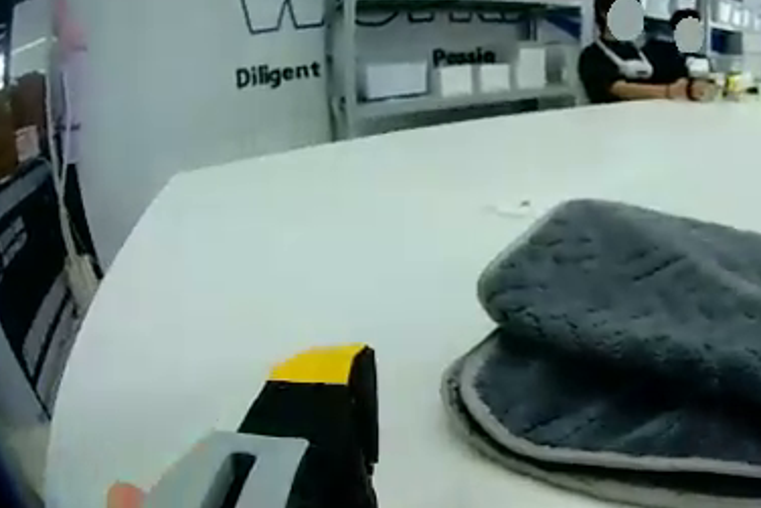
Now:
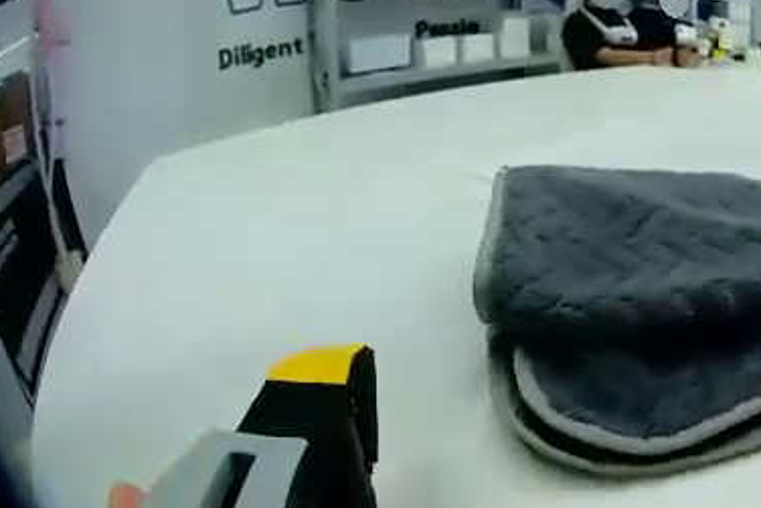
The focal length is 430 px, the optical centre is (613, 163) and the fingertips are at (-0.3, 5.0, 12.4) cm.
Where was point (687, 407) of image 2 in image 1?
[700, 449]
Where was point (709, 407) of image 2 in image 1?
[724, 453]
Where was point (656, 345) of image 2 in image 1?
[663, 383]
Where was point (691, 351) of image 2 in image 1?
[701, 395]
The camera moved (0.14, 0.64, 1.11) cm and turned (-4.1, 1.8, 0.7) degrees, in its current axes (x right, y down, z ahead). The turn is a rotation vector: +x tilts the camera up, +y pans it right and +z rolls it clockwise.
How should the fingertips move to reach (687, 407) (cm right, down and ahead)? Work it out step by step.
Same point in image 1: (700, 449)
Lens distortion: too large to triangulate
Estimated depth ≈ 13.1 cm
Right of the camera ≈ 2.6 cm
Down from the camera ≈ 8.5 cm
Offset = (right, down, depth) - fingertips = (2.6, 8.5, 13.1) - (-0.3, 5.0, 12.4) = (2.9, 3.5, 0.7) cm
Between the fingers? no
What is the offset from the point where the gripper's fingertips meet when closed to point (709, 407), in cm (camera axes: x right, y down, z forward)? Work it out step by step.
Same point in image 1: (724, 453)
Lens distortion: too large to triangulate
Estimated depth ≈ 13.0 cm
Right of the camera ≈ 3.3 cm
Down from the camera ≈ 8.5 cm
Offset = (right, down, depth) - fingertips = (3.3, 8.5, 13.0) - (-0.3, 5.0, 12.4) = (3.6, 3.5, 0.6) cm
Between the fingers? no
